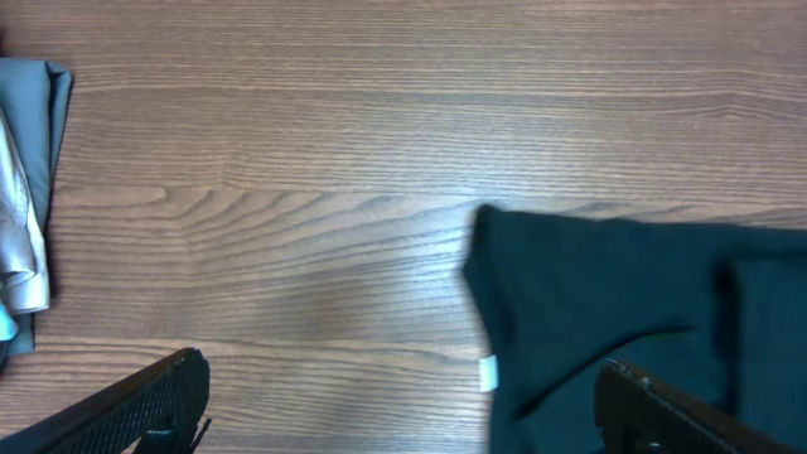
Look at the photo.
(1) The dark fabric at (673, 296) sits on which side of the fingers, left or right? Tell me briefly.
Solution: Right, no doubt.
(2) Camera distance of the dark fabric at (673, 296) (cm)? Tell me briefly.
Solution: Close to 32.9 cm.
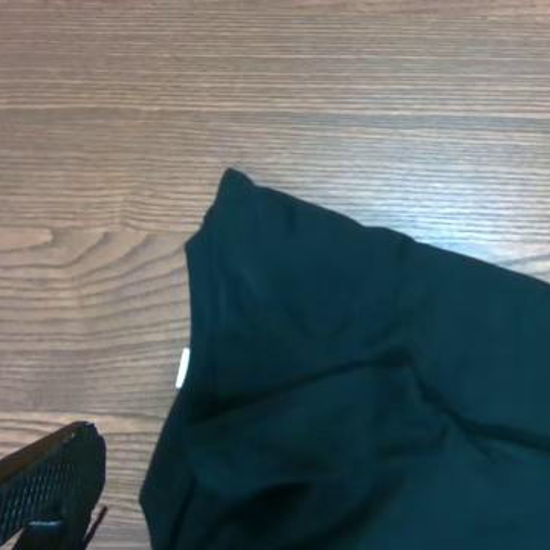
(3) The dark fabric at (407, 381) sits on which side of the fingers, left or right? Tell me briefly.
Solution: Right, no doubt.
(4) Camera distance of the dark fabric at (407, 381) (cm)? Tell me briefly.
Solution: Close to 32.1 cm.
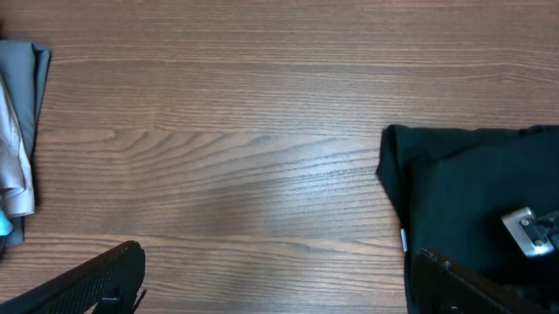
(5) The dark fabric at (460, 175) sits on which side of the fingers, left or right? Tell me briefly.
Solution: Right, no doubt.
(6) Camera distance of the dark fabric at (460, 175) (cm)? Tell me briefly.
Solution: Close to 31.8 cm.
